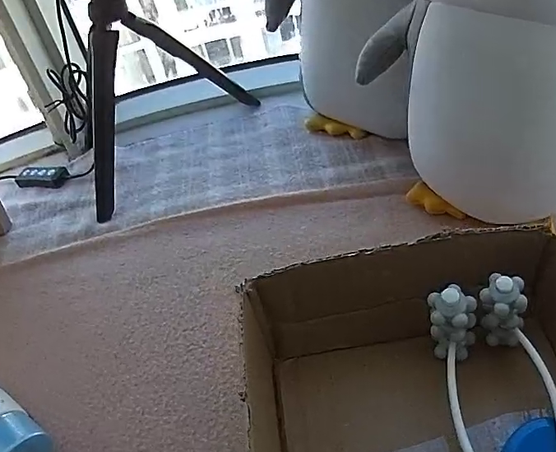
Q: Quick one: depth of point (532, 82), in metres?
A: 0.245 metres.
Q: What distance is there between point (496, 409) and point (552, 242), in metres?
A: 0.088 metres.
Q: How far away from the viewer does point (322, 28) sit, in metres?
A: 0.380 metres.
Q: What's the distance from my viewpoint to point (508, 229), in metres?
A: 0.229 metres.
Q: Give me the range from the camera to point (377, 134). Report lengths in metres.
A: 0.420 metres.
